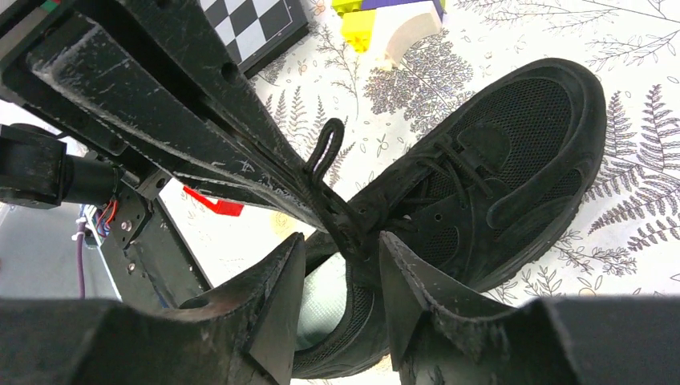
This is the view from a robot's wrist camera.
* **depth to the spot at (18,223):** 25.4 inches
* **the spot at (82,44) z distance from camera:** 3.8 inches
* **farther from camera (the spot at (297,224) vs the spot at (634,47)):** the spot at (297,224)
* **deeper object, the spot at (252,130) vs the spot at (121,58):** the spot at (252,130)
* **camera depth of the spot at (488,108):** 7.9 inches
* **3D distance between the spot at (252,130) and the spot at (121,58):** 2.0 inches
